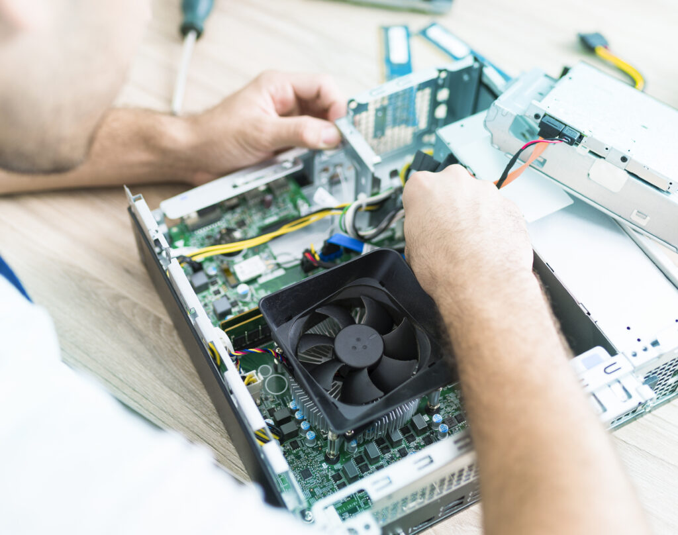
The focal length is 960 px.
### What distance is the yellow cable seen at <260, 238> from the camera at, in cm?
around 64.8 cm

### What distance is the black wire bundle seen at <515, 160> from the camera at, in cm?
around 60.6 cm

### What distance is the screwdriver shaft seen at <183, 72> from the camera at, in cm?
around 80.3 cm

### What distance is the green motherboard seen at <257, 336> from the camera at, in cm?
around 61.3 cm

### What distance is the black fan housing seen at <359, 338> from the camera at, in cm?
around 56.0 cm

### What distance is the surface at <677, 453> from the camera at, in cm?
around 59.1 cm

